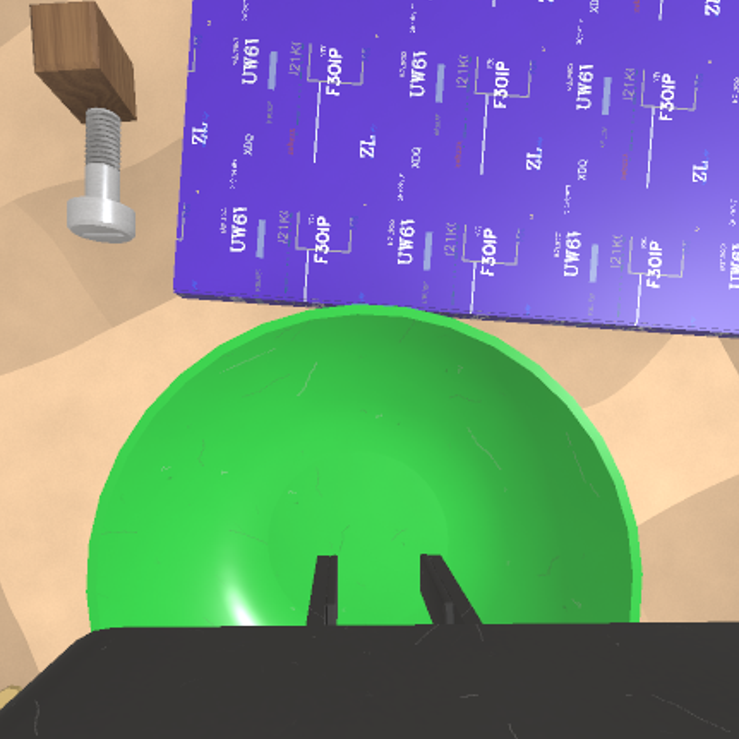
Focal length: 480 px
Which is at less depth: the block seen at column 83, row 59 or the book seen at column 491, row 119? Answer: block
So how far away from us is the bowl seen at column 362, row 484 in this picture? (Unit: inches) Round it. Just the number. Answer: 7
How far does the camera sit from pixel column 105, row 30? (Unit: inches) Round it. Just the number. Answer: 7
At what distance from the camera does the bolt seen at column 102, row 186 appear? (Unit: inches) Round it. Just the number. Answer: 7
